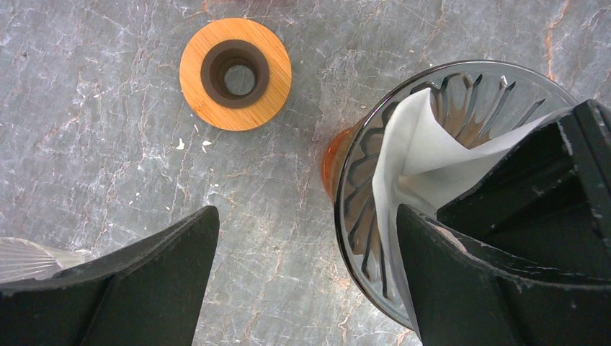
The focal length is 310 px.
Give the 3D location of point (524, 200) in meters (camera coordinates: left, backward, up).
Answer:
(-0.080, -0.116, -0.010)

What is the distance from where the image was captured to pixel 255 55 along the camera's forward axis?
0.909 ft

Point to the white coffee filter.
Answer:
(413,144)

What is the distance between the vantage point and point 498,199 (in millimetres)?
130

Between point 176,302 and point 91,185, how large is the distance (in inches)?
10.46

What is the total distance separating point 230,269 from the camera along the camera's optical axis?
31.6 cm

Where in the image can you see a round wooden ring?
[235, 74]

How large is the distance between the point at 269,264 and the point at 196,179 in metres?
0.113

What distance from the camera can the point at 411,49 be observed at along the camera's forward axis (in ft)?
1.013

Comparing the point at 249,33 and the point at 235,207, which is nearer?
the point at 249,33

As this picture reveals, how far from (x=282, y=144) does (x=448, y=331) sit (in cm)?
23.9

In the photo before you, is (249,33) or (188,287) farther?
(249,33)

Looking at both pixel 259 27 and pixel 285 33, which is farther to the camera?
pixel 285 33

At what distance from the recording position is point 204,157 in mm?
306

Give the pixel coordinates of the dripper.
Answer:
[361,217]

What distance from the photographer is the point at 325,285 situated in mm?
322

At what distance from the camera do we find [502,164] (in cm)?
12.5

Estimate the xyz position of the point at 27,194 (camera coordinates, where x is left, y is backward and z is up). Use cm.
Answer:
(27.5, -30.0, -2.0)

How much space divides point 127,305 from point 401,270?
10.9 cm

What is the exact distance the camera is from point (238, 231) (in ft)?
1.028
